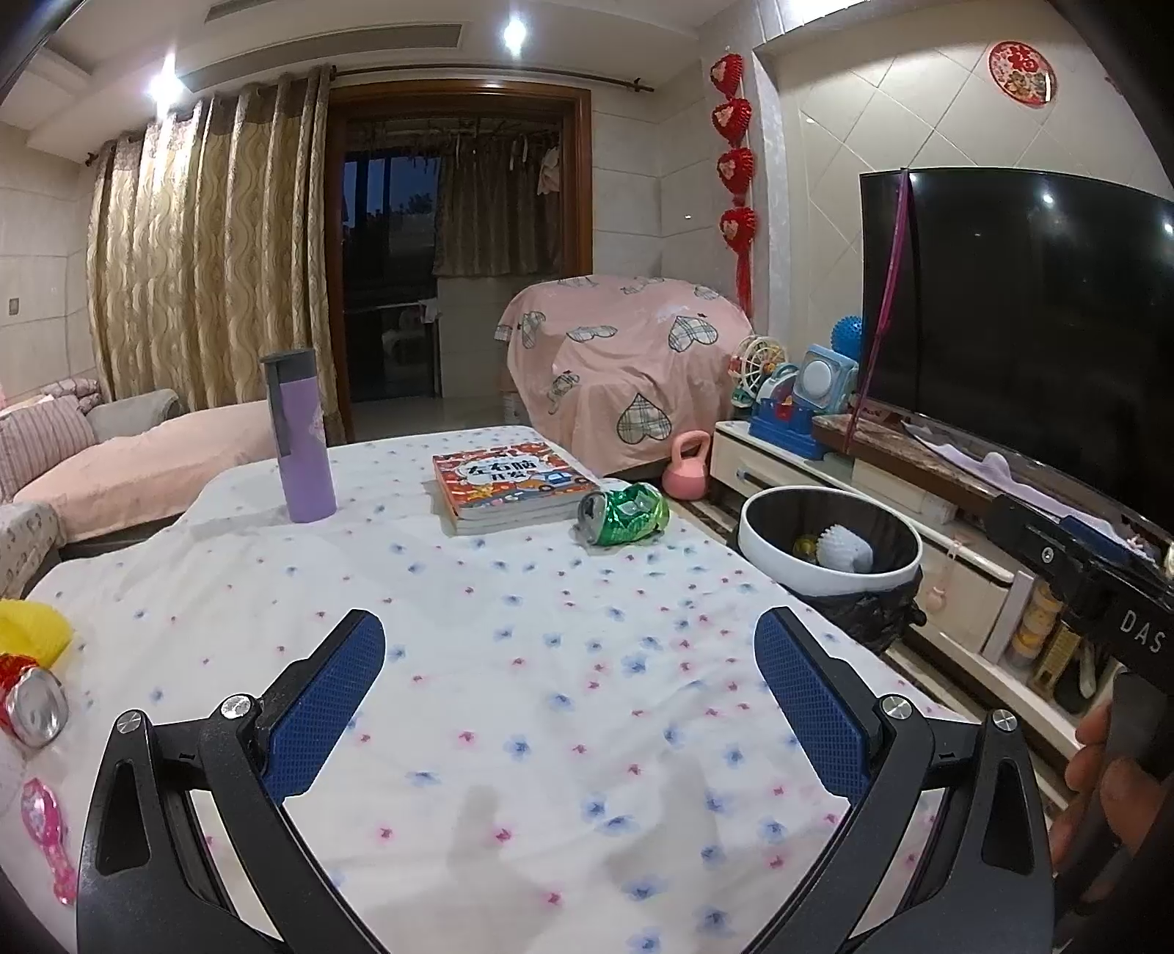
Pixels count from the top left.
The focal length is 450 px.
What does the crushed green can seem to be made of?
It seems to be made of thin, shiny metal.
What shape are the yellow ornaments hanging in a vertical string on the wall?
They're red, not yellow, and heart-shaped.
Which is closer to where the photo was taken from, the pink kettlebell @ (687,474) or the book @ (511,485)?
book
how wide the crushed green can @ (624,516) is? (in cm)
9.2
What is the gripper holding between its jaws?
Nothing; the jaws are open and empty.
